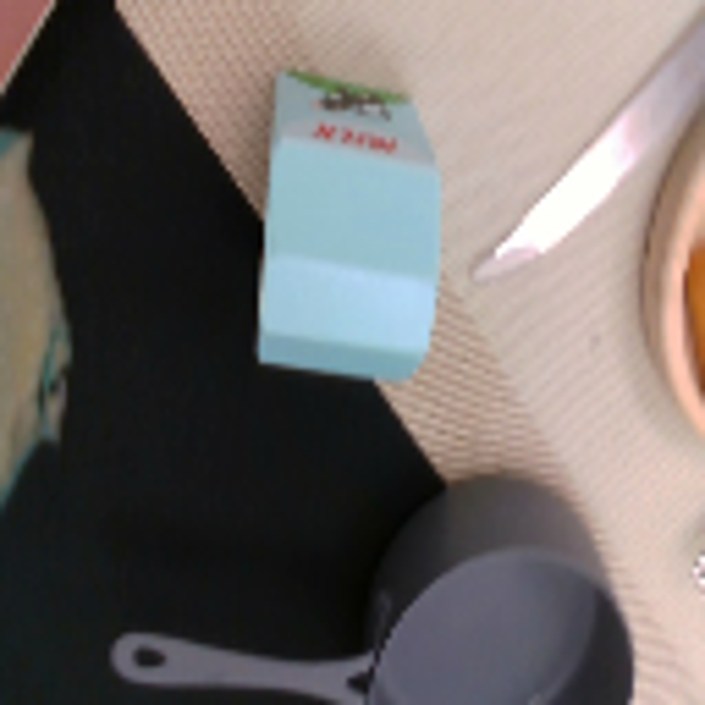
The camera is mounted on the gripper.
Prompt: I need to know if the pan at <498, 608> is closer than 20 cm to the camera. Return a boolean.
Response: false

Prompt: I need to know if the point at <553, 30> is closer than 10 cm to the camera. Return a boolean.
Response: false

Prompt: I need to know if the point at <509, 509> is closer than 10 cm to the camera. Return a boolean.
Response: false

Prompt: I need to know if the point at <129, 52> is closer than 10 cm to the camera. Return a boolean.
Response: false

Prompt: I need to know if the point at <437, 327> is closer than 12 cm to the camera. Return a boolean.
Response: false

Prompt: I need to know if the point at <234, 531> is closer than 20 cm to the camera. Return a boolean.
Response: false

